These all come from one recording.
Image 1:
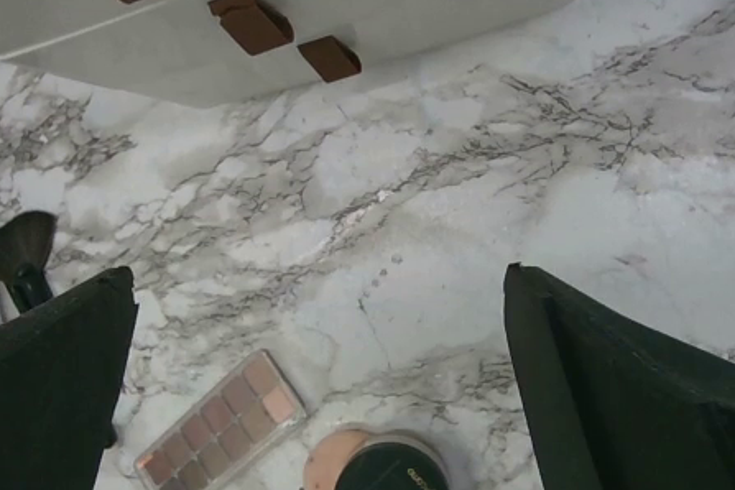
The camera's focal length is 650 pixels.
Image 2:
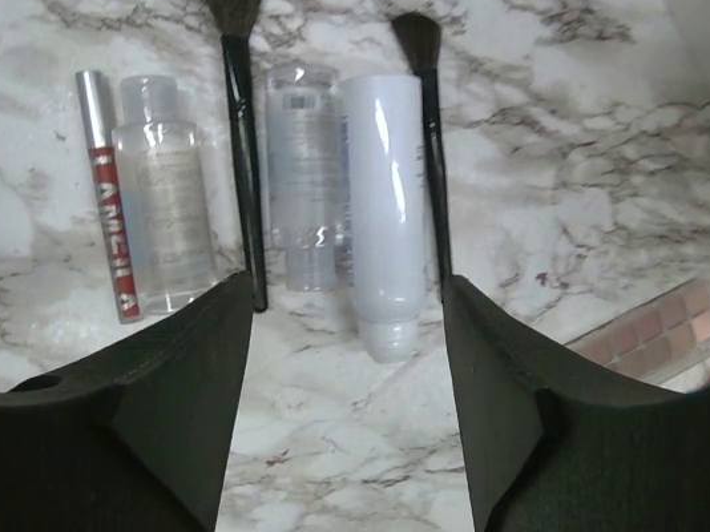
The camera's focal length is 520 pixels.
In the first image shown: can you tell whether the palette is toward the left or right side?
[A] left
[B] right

A

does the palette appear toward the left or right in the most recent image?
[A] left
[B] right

B

